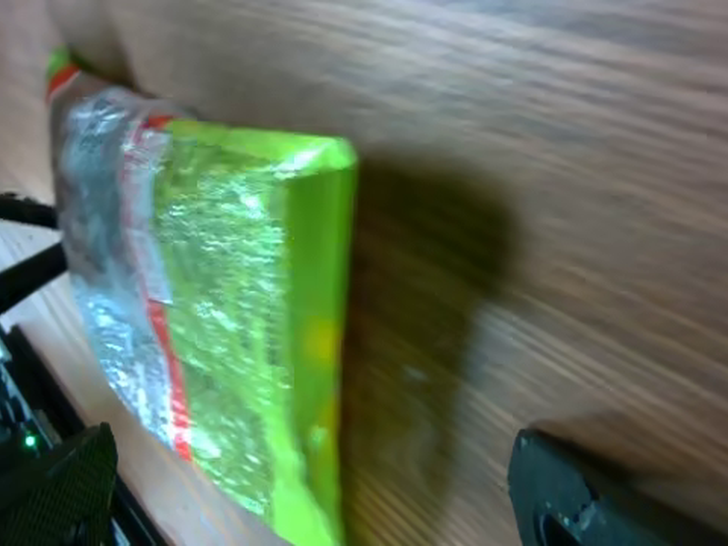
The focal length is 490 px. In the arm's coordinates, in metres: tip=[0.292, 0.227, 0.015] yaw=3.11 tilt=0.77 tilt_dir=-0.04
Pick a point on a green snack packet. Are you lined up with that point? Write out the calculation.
Green snack packet: at (208, 302)
Going straight down, the gripper lands at: (401, 385)
Gap right in the image: about -0.040 m
Gap up in the image: about 0.016 m
Image right, in the arm's axes = (cos(yaw), sin(yaw)) = (cos(3.11), sin(3.11)) = (-1.000, 0.032)
Image up, in the arm's axes = (-sin(yaw), cos(yaw)) = (-0.032, -1.000)
Move = gap right * image right + gap up * image up = -0.040 * (-1.000, 0.032) + 0.016 * (-0.032, -1.000) = (0.039, -0.017) m
Goal = tip + move = (0.292, 0.227) + (0.039, -0.017) = (0.331, 0.210) m
Distance to move = sqrt(0.039^2 + (-0.017)^2) = 0.043 m
Lined up (within 0.02 m)? 0.043 >= 0.02, so no
